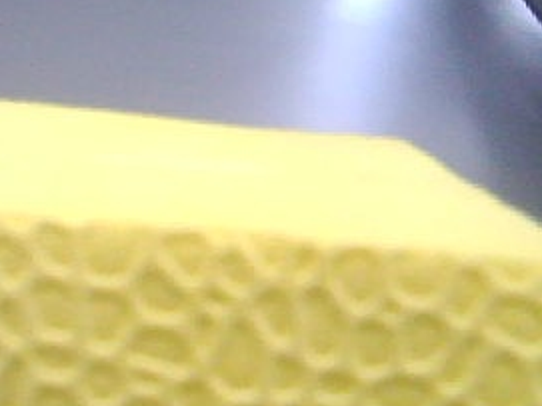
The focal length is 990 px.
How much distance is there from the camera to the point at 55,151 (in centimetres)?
8.2

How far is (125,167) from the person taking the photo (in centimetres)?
7.9

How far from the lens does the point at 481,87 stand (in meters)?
2.598

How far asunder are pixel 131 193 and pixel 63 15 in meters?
2.444

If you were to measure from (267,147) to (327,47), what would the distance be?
2.538 metres

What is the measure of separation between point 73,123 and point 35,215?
0.032m

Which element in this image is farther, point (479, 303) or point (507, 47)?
point (507, 47)

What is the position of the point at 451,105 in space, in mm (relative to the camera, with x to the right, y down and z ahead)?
(438, -243, 2480)

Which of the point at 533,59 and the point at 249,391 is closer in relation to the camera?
the point at 249,391

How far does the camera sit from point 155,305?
0.067 m

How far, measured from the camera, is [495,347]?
0.237 feet

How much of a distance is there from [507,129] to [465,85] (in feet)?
0.655

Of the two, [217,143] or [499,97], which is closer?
[217,143]

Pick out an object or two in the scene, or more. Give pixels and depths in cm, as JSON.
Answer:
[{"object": "yellow foam block", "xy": [187, 363], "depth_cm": 6.9}]

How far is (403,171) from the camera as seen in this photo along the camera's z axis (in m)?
0.094

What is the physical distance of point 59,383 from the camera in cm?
6.7

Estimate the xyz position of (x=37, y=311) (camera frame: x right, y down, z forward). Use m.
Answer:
(-0.016, 0.007, 0.066)

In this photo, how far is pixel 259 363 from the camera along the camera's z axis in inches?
2.75
